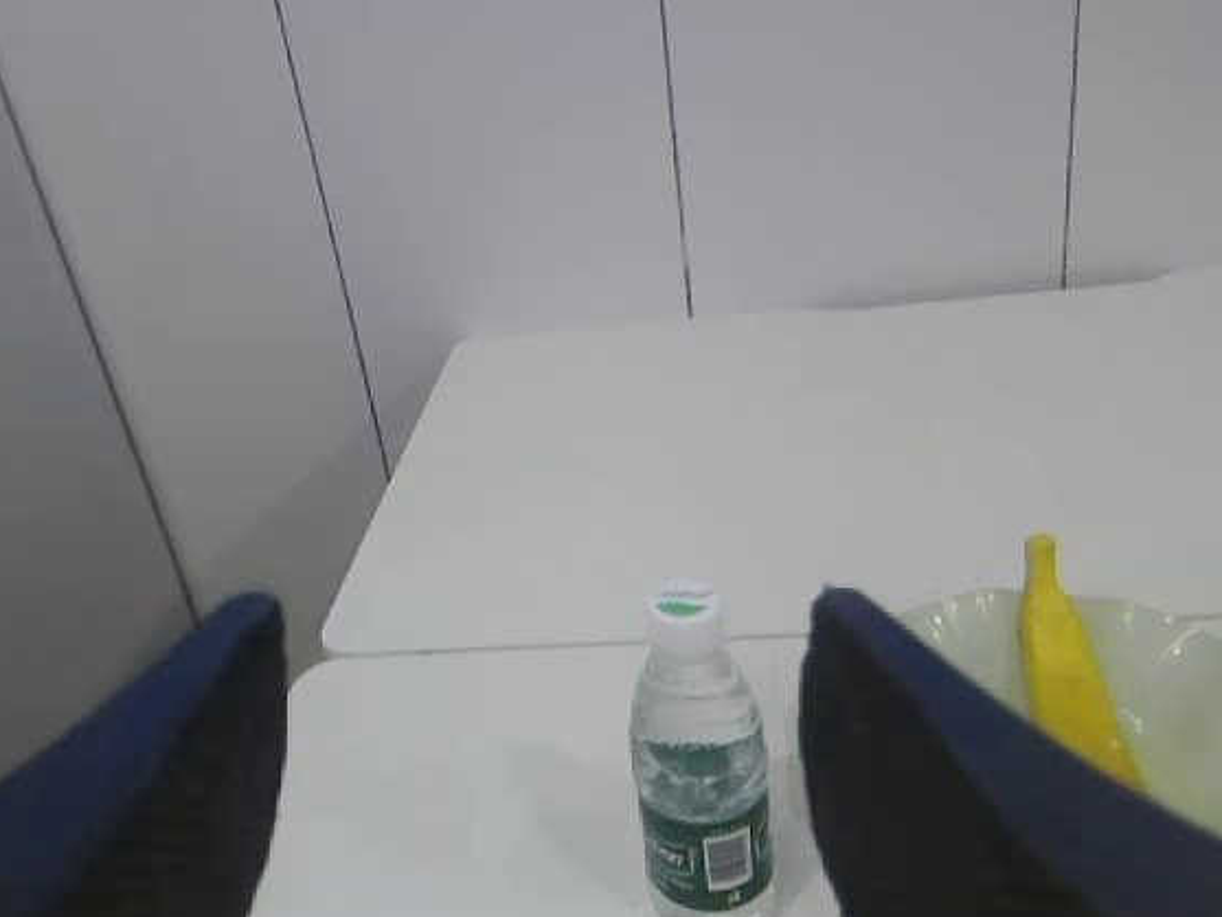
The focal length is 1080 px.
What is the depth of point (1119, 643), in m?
0.589
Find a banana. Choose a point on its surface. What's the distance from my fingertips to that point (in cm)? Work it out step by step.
Where the fingertips would meet: at (541, 666), depth ≈ 12.0 cm
Banana: at (1073, 650), depth ≈ 57.9 cm
Ahead = object depth - fingertip depth = 57.9 - 12.0 = 45.9 cm
Right of the fingertips ≈ 29.2 cm
Down from the fingertips ≈ 11.1 cm
Total distance = sqrt(ahead^2 + right^2 + down^2) = sqrt(45.9^2 + 29.2^2 + 11.1^2) = 55.5 cm
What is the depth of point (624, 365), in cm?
113.1
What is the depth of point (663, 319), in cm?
123.8
